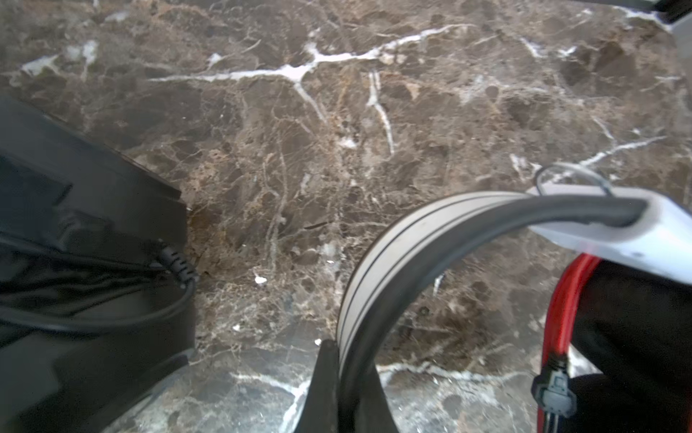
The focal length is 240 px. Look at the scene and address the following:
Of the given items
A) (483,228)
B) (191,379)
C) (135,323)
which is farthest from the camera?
(191,379)

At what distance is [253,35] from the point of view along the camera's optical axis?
7.44 inches

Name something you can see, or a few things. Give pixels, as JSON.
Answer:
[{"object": "thin cable", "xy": [112, 322]}]

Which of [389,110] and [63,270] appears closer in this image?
[63,270]

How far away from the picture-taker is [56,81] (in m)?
0.156

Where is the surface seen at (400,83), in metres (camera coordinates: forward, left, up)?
(0.213, -0.050, 0.109)

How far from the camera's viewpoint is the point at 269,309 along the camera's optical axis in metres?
0.165

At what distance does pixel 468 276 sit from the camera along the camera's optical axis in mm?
201

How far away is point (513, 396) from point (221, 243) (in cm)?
25.1

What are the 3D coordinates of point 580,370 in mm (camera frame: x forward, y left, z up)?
(212, -209, -126)

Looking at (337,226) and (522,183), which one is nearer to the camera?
(337,226)

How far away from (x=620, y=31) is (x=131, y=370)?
524mm

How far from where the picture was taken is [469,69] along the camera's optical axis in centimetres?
23.2

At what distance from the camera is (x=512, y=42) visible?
0.249 m

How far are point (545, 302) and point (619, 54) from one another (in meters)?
0.296

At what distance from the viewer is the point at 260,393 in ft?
0.514

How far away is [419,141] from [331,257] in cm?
11.9

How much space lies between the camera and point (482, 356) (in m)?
0.194
